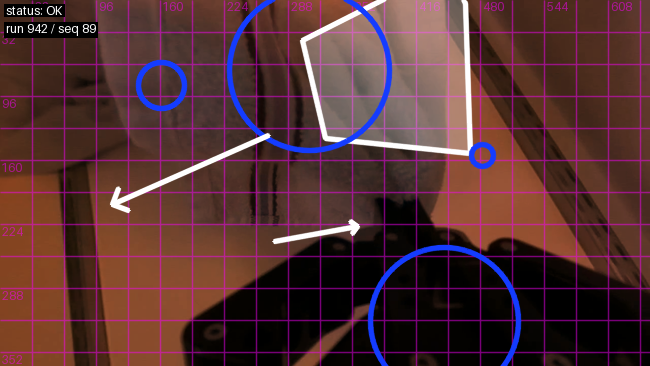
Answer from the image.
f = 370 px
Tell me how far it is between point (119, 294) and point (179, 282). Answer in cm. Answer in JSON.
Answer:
{"estimate_cm": 8.8}
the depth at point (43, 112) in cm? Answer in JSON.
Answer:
{"estimate_cm": 49.7}
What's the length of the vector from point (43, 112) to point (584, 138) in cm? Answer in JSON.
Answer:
{"estimate_cm": 72.1}
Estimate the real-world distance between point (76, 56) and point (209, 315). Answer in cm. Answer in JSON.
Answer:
{"estimate_cm": 49.8}
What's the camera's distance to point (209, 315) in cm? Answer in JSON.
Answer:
{"estimate_cm": 9.0}
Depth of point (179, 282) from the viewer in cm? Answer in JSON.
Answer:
{"estimate_cm": 51.3}
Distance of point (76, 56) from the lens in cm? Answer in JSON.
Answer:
{"estimate_cm": 45.7}
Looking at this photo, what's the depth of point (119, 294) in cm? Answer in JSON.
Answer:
{"estimate_cm": 51.9}
